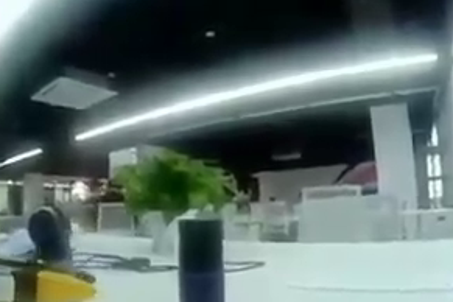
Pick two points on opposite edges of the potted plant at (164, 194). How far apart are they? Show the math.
True size ~ 25.6 cm
Endpoints: (135, 217), (204, 163)
Apparent size = sqrt((204 - 135)**2 + (217 - 163)**2) = 88 px
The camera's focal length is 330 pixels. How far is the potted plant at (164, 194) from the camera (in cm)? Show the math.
Depth = focal length * true size / apparent size = 330 * 25.6 / 88 = 96.0 cm
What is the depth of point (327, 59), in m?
3.300
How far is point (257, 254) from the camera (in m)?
0.837
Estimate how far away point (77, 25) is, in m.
2.681
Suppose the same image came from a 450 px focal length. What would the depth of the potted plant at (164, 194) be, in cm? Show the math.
Depth = focal length * true size / apparent size = 450 * 25.6 / 88 = 130.9 cm
